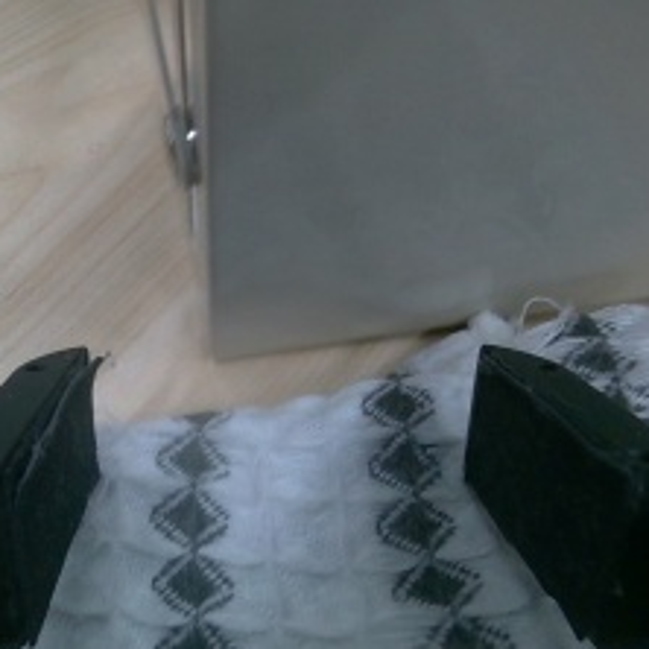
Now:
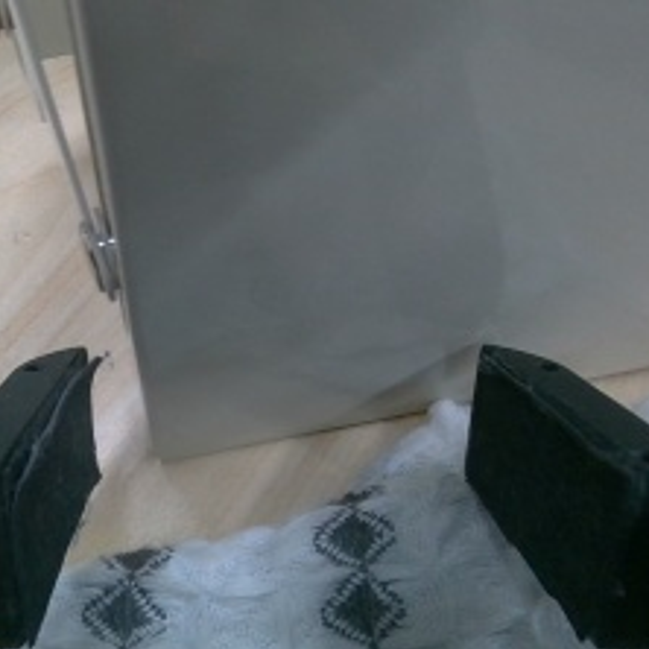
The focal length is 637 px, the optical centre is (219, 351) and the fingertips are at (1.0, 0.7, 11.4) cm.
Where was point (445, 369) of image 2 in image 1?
[484, 291]
